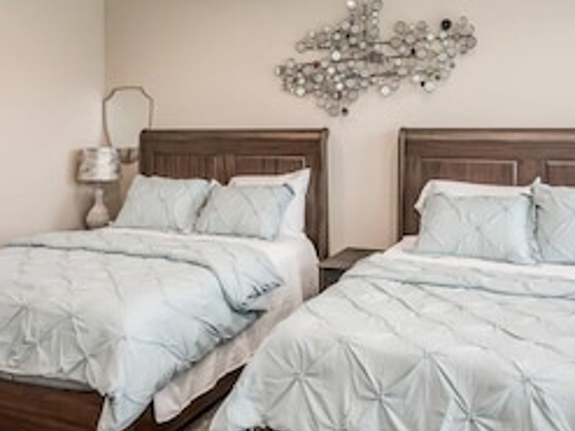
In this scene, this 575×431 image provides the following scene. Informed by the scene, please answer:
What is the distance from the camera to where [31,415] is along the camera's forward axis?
2.58m

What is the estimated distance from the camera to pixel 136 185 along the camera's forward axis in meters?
4.18

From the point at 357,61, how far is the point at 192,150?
4.71 feet

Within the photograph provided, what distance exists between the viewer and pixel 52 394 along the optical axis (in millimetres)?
2510

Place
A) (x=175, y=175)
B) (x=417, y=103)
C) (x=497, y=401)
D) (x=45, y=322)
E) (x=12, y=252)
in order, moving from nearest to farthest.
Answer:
(x=497, y=401)
(x=45, y=322)
(x=12, y=252)
(x=417, y=103)
(x=175, y=175)

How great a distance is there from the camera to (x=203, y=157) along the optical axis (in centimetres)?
448

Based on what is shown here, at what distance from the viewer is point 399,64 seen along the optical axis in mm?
3857

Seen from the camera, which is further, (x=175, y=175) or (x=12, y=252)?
(x=175, y=175)

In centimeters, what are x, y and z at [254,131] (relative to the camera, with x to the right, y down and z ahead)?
(-24, -64, 430)

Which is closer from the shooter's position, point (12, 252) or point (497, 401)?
point (497, 401)

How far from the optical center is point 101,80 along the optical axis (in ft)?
16.0

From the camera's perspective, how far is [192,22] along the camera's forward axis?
449 centimetres

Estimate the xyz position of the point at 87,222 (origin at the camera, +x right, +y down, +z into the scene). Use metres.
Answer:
(-1.58, 0.02, 4.69)

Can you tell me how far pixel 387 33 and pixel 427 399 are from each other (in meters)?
2.69

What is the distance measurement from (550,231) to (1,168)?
348 cm

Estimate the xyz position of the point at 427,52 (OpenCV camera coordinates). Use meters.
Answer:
(0.90, -1.07, 3.77)

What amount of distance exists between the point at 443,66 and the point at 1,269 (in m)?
2.80

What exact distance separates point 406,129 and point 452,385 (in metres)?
2.30

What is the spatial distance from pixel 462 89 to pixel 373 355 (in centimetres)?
234

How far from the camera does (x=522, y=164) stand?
11.7 ft

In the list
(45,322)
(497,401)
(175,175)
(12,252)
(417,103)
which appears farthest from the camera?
(175,175)

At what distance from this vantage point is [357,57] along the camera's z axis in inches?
156
